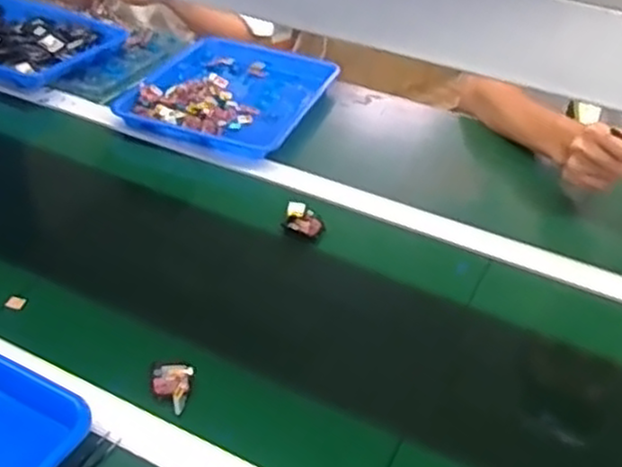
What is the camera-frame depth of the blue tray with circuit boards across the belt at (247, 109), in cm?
110.9
